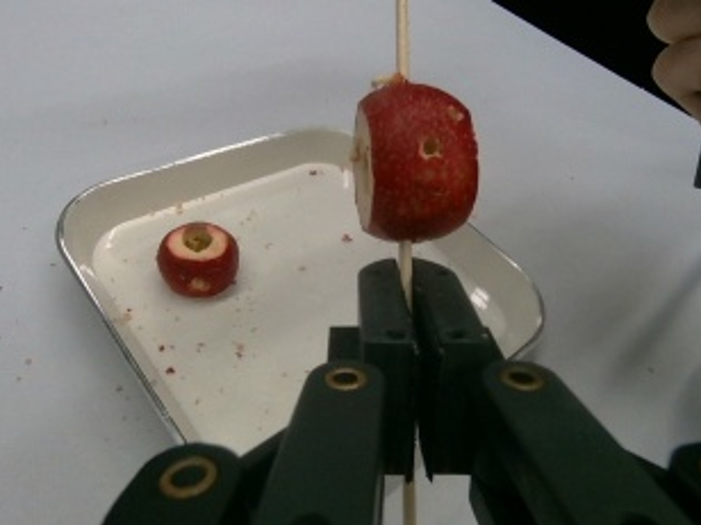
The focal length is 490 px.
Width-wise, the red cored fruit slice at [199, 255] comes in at 2.8 cm.
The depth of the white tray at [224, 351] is 17.4 cm.
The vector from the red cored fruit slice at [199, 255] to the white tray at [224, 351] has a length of 3.5 cm.
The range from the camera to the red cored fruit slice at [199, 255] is 17.7 cm.
